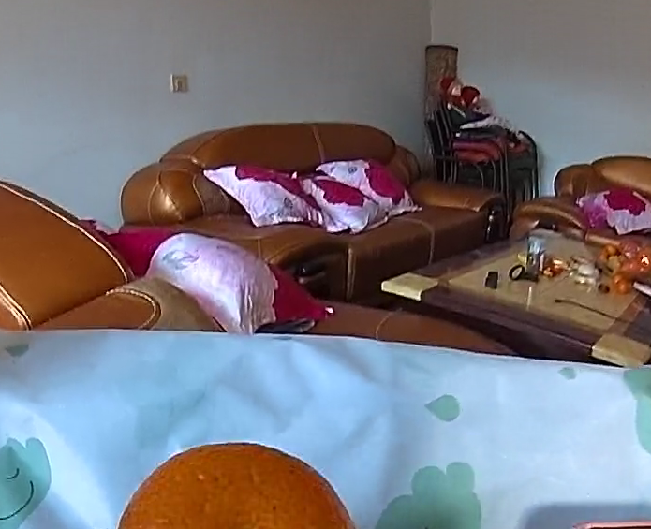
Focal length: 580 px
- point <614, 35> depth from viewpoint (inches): 145.1
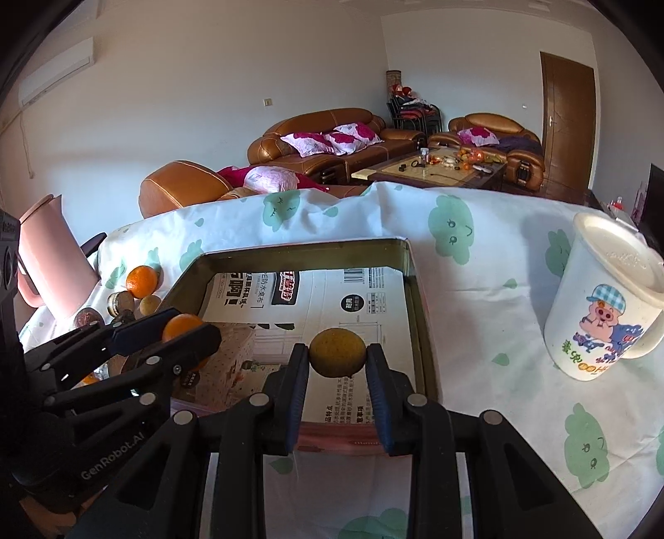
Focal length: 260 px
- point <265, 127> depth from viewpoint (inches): 92.2
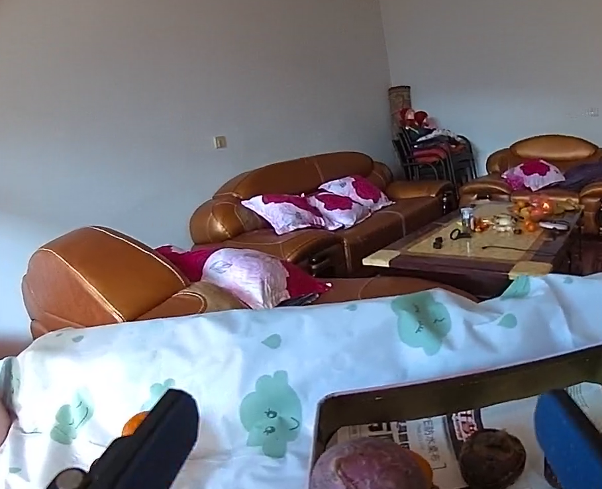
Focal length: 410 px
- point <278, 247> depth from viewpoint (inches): 84.3
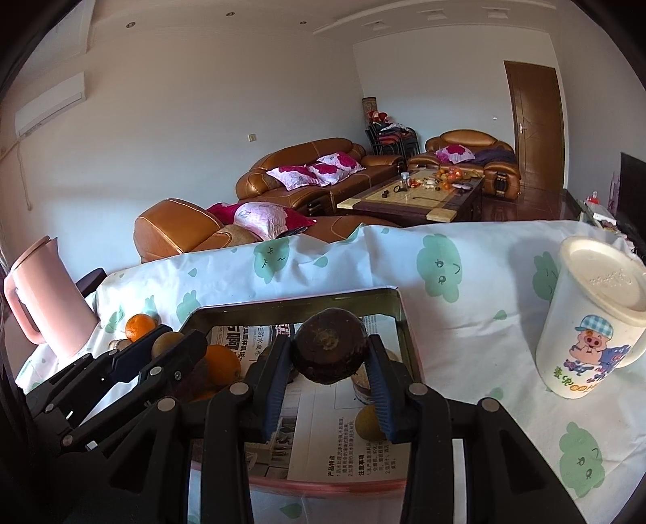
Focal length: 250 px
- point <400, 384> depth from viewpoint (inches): 3.1
